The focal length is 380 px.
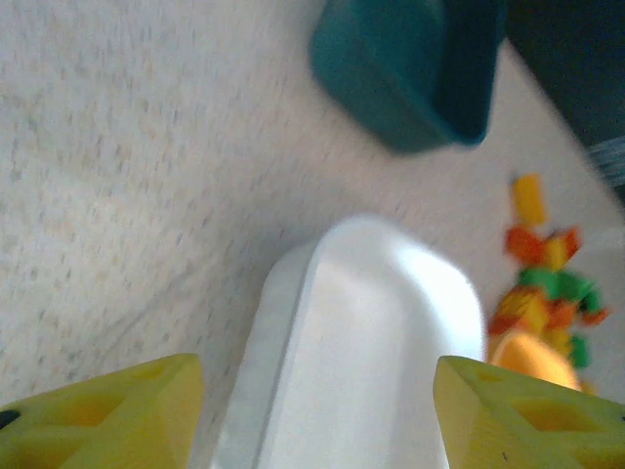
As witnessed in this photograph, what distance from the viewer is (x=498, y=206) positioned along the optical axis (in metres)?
0.444

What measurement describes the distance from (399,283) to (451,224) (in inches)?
4.53

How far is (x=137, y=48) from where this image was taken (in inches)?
8.45

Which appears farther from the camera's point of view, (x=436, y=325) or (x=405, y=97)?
(x=436, y=325)

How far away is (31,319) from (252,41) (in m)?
0.215

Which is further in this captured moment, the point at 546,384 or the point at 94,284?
the point at 94,284

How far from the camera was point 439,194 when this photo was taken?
0.375 metres

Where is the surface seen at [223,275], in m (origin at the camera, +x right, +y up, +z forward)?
(-0.053, -0.024, 0.226)

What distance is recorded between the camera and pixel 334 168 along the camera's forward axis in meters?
0.294

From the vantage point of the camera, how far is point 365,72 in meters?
0.261

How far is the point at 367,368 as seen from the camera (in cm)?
28.4

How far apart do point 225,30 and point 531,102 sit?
49.2cm

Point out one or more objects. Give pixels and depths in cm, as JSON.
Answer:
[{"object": "teal tub", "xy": [410, 68], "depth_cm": 36.9}, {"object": "white tub", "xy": [361, 342], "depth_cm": 28.4}]

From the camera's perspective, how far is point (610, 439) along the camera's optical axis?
5.7 cm

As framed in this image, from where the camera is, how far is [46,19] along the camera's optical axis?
18.9 cm

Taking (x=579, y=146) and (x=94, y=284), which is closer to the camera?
(x=94, y=284)

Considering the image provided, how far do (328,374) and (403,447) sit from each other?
9.7cm

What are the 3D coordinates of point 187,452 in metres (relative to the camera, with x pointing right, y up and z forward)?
(-0.028, -0.050, 0.086)
